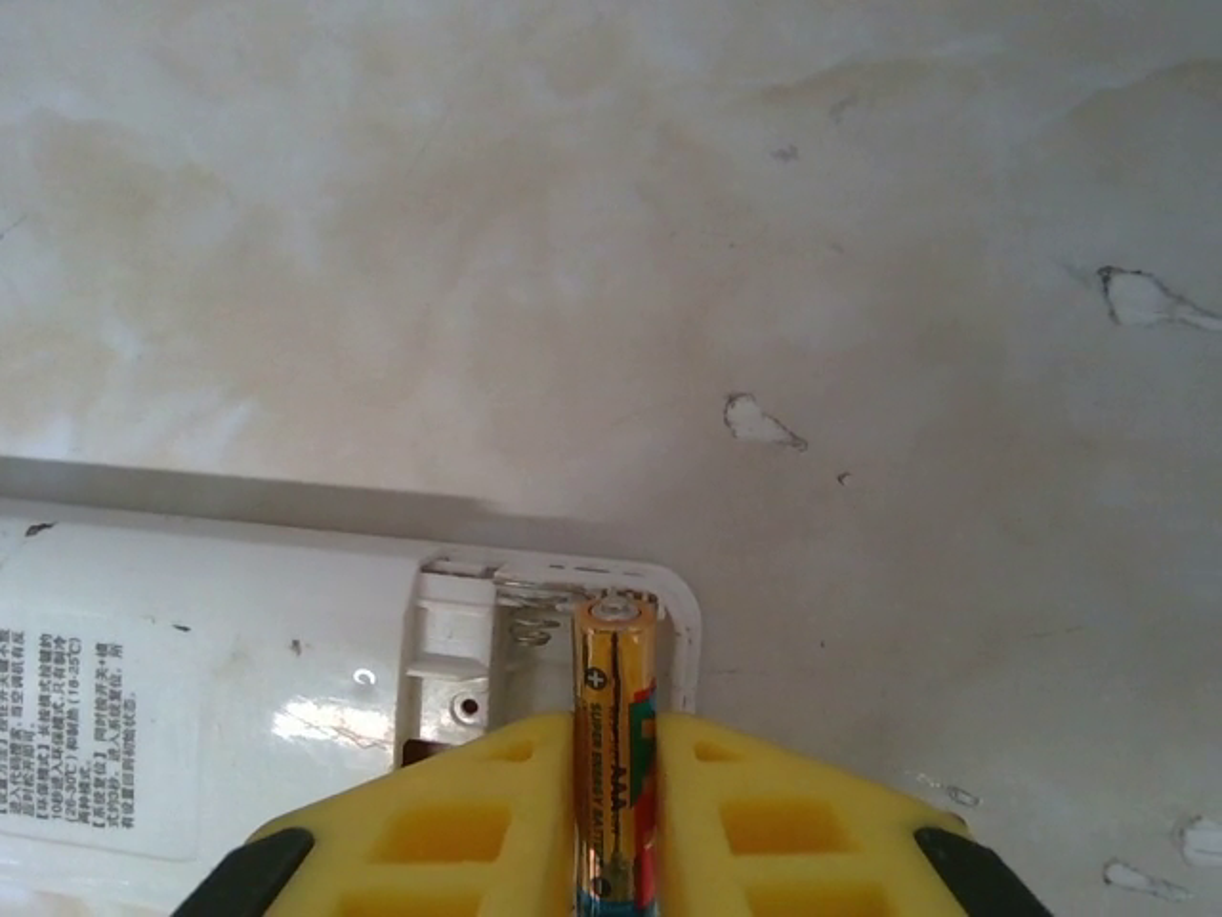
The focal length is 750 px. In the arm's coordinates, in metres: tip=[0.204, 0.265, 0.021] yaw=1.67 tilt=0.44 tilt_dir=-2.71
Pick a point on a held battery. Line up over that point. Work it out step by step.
Held battery: at (615, 652)
Going straight down, the gripper lands at: (616, 750)
Offset right in the picture ~ 0.000 m
Offset up in the picture ~ 0.014 m
Picture right, in the arm's axes = (cos(yaw), sin(yaw)) = (cos(1.67), sin(1.67)) = (-0.099, 0.995)
Picture up, in the arm's axes = (-sin(yaw), cos(yaw)) = (-0.995, -0.099)
Move = offset right * picture right + offset up * picture up = 0.000 * (-0.099, 0.995) + 0.014 * (-0.995, -0.099) = (-0.014, -0.001) m
Goal = tip + move = (0.204, 0.265) + (-0.014, -0.001) = (0.190, 0.264) m
Length of the move = sqrt((-0.014)**2 + (-0.001)**2) = 0.014 m
Lined up already (within 0.02 m)? 0.014 < 0.02, so yes
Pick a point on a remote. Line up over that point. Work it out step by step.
Remote: at (212, 660)
Going straight down, the gripper lands at: (616, 750)
Offset right in the picture ~ -0.052 m
Offset up in the picture ~ 0.011 m
Picture right, in the arm's axes = (cos(yaw), sin(yaw)) = (cos(1.67), sin(1.67)) = (-0.099, 0.995)
Picture up, in the arm's axes = (-sin(yaw), cos(yaw)) = (-0.995, -0.099)
Move = offset right * picture right + offset up * picture up = -0.052 * (-0.099, 0.995) + 0.011 * (-0.995, -0.099) = (-0.006, -0.053) m
Goal = tip + move = (0.204, 0.265) + (-0.006, -0.053) = (0.198, 0.212) m
Length of the move = sqrt((-0.006)**2 + (-0.053)**2) = 0.053 m
Lined up already (within 0.02 m)? 0.053 >= 0.02, so no
